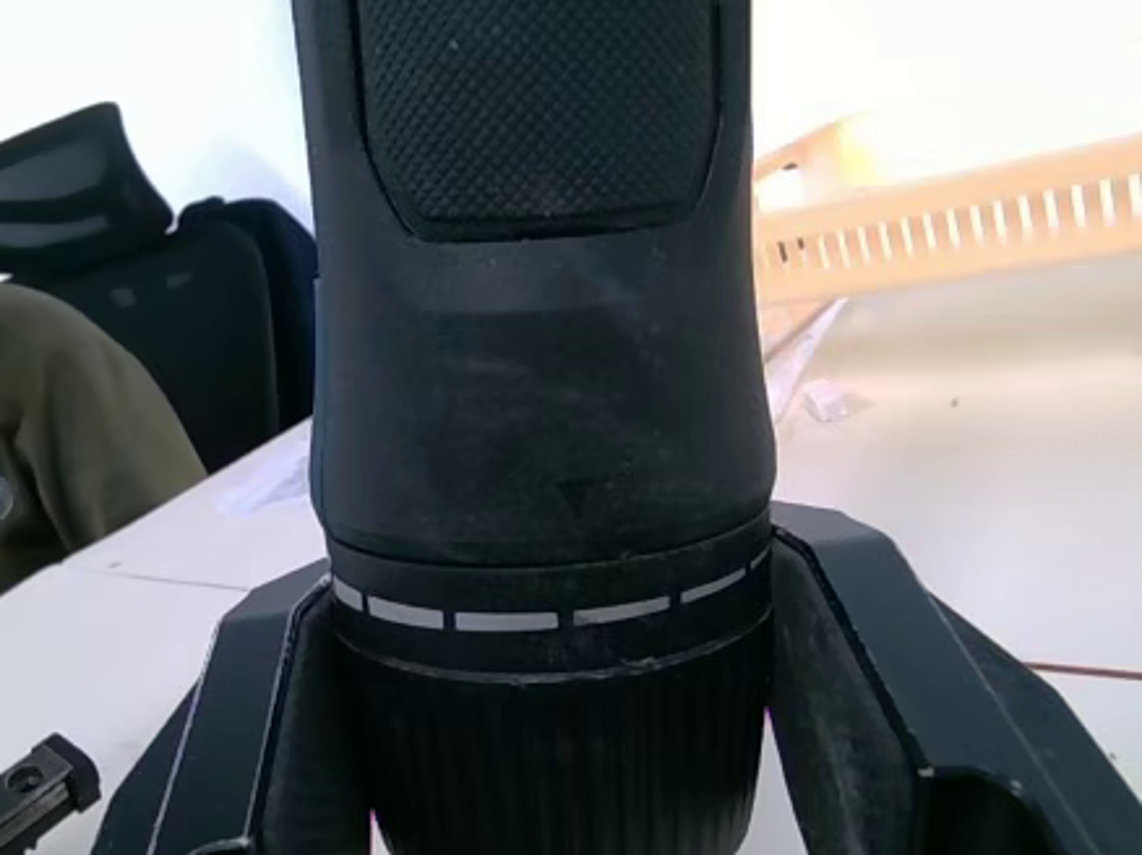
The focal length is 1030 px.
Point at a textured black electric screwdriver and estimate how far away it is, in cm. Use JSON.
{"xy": [543, 428], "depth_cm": 7.1}
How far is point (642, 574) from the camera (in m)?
0.074
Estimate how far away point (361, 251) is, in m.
0.071
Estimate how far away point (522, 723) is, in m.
0.077
